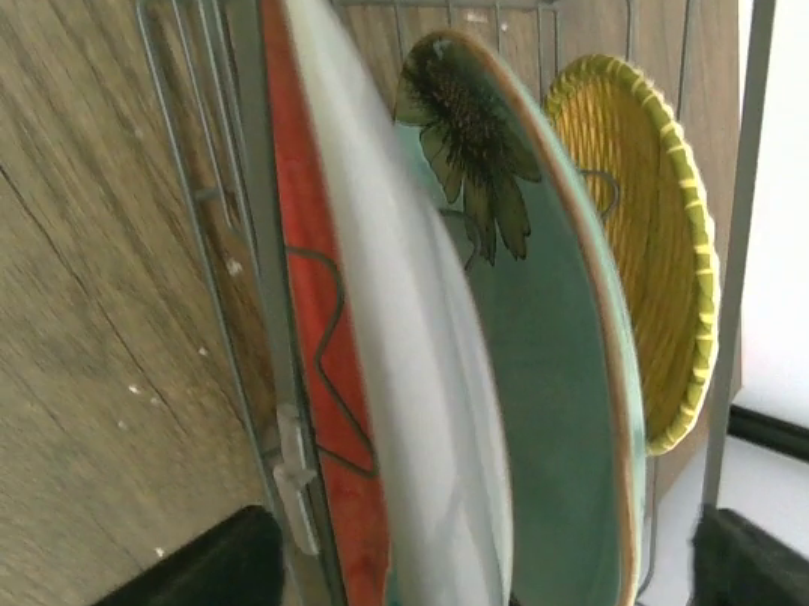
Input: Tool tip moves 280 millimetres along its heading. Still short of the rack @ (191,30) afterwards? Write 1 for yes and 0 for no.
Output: 0
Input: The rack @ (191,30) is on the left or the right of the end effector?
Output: left
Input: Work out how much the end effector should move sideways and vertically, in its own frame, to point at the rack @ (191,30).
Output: left 103 millimetres, up 80 millimetres
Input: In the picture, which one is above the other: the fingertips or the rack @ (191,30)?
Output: the rack @ (191,30)
